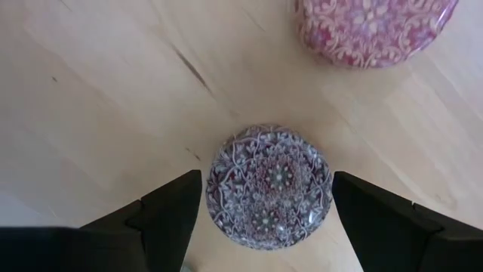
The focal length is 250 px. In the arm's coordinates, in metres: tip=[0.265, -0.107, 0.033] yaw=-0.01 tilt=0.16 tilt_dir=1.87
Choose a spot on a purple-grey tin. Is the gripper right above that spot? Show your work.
Purple-grey tin: pixel (270, 185)
Spot straight below the gripper: (265, 174)
Offset right in the picture ≈ 0.002 m
Offset up in the picture ≈ -0.005 m
Picture right, in the arm's axes = (cos(yaw), sin(yaw)) = (cos(-0.01), sin(-0.01)) = (1.000, -0.010)
Picture up, in the arm's axes = (-sin(yaw), cos(yaw)) = (0.010, 1.000)
Move = offset right * picture right + offset up * picture up = 0.002 * (1.000, -0.010) + (-0.005) * (0.010, 1.000) = (0.002, -0.005) m
Goal = tip + move = (0.265, -0.107) + (0.002, -0.005) = (0.267, -0.112) m
Length of the move = sqrt(0.002^2 + (-0.005)^2) = 0.005 m
Lined up (within 0.02 m)? 0.005 < 0.02, so yes
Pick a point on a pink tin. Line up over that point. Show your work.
Pink tin: pixel (373, 30)
Spot straight below the gripper: (265, 174)
Offset right in the picture ≈ 0.044 m
Offset up in the picture ≈ 0.065 m
Picture right, in the arm's axes = (cos(yaw), sin(yaw)) = (cos(-0.01), sin(-0.01)) = (1.000, -0.010)
Picture up, in the arm's axes = (-sin(yaw), cos(yaw)) = (0.010, 1.000)
Move = offset right * picture right + offset up * picture up = 0.044 * (1.000, -0.010) + 0.065 * (0.010, 1.000) = (0.045, 0.065) m
Goal = tip + move = (0.265, -0.107) + (0.045, 0.065) = (0.310, -0.042) m
Length of the move = sqrt(0.045^2 + 0.065^2) = 0.079 m
Lined up already (within 0.02 m)? 0.079 >= 0.02, so no
